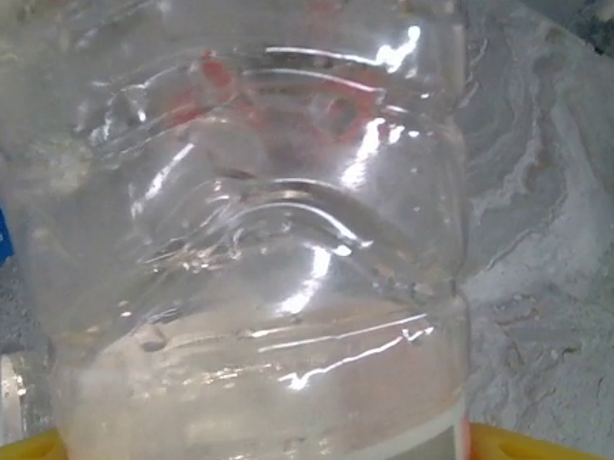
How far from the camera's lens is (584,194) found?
1.449 feet

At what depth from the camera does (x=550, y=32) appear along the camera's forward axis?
52.8cm

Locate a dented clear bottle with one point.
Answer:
(259,258)

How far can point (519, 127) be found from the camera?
1.487 feet

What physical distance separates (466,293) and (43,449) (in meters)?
0.317

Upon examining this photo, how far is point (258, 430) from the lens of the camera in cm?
4.6

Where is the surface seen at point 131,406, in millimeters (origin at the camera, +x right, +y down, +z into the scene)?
(-15, 15, 47)

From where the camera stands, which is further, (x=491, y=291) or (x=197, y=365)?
(x=491, y=291)

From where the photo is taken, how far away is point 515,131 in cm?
44.9

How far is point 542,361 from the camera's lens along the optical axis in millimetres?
358

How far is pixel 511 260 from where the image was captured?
0.387 metres

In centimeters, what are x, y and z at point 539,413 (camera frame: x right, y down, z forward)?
(13.7, 10.9, 34.0)

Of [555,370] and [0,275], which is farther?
[555,370]

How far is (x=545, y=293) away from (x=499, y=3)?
0.283 metres

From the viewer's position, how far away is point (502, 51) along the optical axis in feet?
1.611

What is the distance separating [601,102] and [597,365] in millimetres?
246

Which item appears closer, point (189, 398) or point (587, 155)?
point (189, 398)
